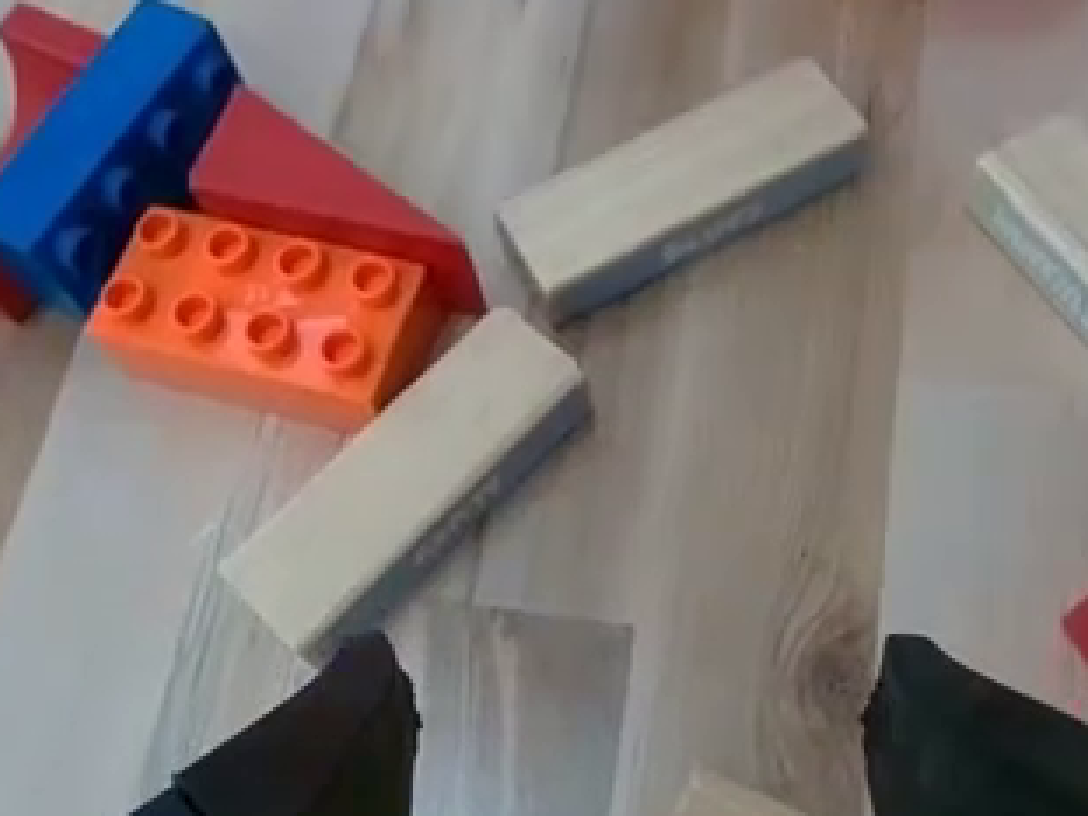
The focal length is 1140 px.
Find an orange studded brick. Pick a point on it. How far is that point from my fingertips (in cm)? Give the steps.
Where the fingertips would meet: at (637, 699), depth: about 11.0 cm
Orange studded brick: at (260, 309), depth: about 22.3 cm
Forward = object depth - fingertip depth = 22.3 - 11.0 = 11.3 cm
Right of the fingertips: about -6.3 cm
Down from the fingertips: about -5.7 cm
Distance = sqrt(forward^2 + right^2 + down^2) = sqrt(11.3^2 + (-6.3)^2 + (-5.7)^2) = 14.1 cm
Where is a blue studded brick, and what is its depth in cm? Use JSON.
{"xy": [96, 141], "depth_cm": 23.1}
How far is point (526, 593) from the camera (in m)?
0.218
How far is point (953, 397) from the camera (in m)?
0.223
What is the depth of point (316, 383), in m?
0.220
